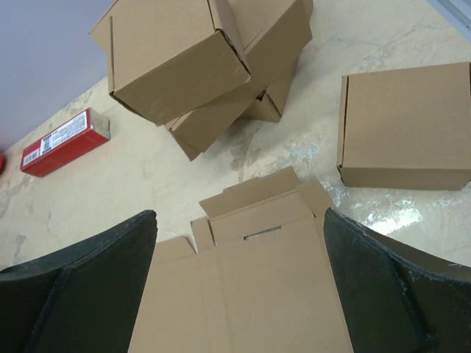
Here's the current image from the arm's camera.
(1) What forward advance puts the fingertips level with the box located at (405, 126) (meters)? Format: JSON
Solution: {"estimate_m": 0.119}
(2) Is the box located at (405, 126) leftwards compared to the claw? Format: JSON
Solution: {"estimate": false}
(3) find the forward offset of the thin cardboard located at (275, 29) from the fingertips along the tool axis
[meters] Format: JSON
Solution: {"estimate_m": 0.211}
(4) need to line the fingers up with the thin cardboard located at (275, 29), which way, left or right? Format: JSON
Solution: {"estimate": "right"}
